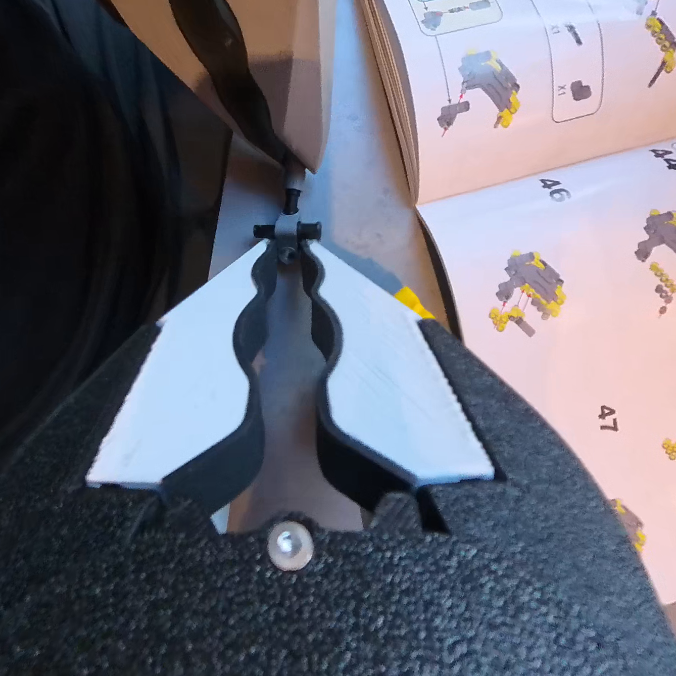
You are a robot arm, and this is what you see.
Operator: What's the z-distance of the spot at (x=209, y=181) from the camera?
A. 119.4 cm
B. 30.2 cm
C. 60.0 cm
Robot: B. 30.2 cm
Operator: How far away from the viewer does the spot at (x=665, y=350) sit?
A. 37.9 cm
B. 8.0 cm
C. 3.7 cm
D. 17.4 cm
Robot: D. 17.4 cm
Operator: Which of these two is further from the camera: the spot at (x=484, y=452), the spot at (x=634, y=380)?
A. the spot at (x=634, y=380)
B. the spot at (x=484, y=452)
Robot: A. the spot at (x=634, y=380)
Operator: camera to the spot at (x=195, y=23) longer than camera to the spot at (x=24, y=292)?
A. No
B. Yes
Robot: A. No
